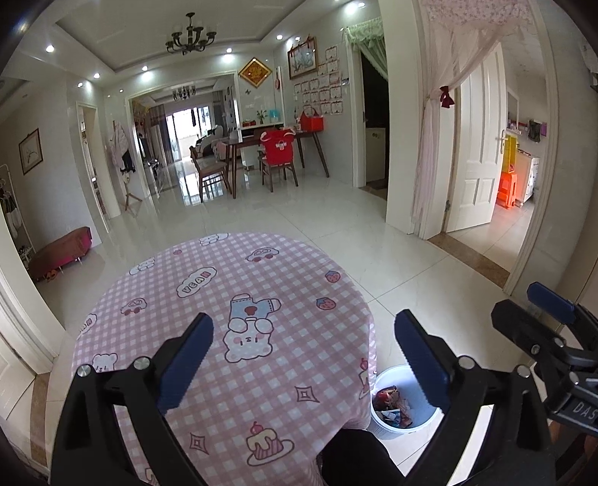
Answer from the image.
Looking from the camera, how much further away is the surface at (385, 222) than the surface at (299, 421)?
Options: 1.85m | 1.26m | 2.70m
1.85m
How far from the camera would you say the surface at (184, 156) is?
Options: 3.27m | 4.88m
4.88m
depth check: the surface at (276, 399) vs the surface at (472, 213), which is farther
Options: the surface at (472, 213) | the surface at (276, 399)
the surface at (472, 213)
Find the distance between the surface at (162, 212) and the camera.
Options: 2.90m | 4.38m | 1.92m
2.90m
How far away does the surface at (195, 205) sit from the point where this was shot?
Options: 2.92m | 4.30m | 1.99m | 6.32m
2.92m
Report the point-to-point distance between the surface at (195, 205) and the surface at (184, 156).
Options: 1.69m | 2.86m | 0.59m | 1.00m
2.86m
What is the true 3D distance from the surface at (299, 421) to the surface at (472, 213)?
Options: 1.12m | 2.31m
2.31m
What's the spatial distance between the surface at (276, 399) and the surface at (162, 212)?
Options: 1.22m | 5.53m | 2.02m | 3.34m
3.34m
